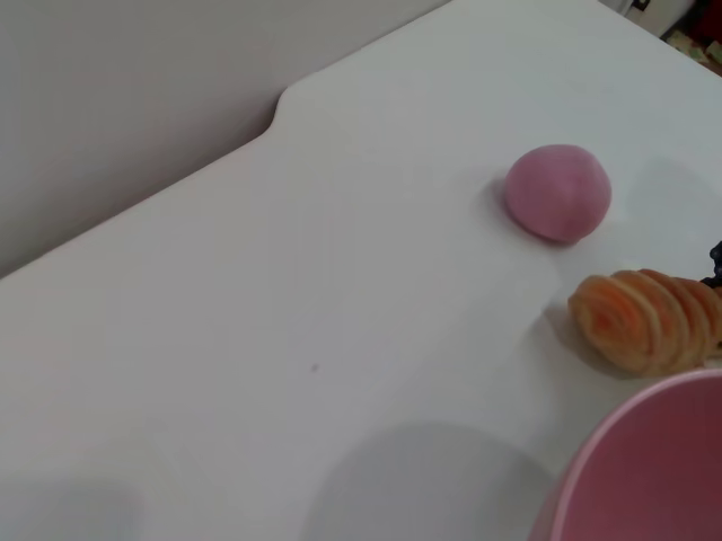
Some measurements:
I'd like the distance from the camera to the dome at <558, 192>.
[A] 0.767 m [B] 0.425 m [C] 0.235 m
B
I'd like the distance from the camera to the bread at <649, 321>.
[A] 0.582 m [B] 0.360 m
B
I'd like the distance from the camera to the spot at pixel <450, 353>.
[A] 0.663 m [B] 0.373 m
B
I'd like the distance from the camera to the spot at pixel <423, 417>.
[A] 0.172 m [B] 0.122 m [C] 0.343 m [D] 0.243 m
C
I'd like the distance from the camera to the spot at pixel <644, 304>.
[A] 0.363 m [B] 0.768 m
A
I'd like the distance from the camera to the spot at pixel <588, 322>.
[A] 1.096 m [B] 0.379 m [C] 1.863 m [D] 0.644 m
B
